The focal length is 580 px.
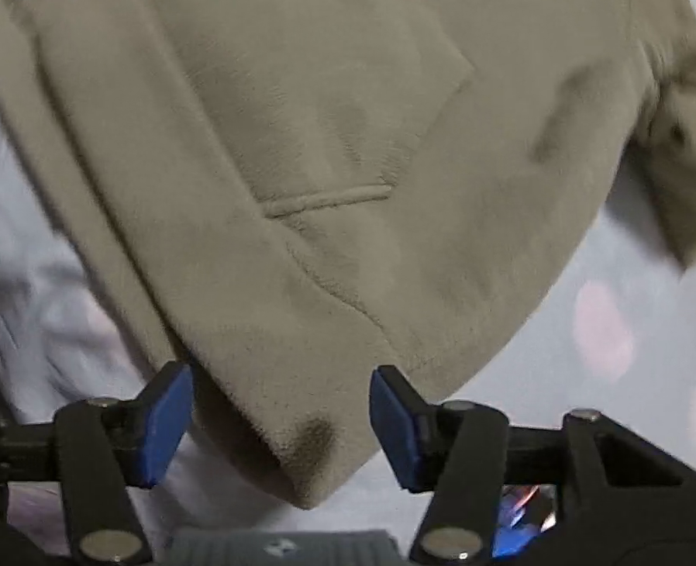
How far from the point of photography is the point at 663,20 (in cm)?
42.9

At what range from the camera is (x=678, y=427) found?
0.379 metres

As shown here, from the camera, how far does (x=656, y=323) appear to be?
394 millimetres

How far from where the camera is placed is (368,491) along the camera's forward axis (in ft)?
0.798

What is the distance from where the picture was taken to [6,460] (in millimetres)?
79

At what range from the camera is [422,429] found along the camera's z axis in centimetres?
9.8

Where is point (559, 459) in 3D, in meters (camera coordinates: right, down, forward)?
(0.035, 0.029, 0.087)

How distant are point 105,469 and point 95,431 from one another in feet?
0.041

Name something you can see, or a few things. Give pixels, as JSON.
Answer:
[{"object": "hoodie", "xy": [294, 67]}]

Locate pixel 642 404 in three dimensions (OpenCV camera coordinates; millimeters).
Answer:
(204, 85, 359)

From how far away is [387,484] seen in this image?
24.8cm

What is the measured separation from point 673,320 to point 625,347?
85mm

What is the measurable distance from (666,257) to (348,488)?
0.341 m

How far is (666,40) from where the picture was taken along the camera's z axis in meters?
0.416

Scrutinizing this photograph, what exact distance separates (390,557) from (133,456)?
0.048 m
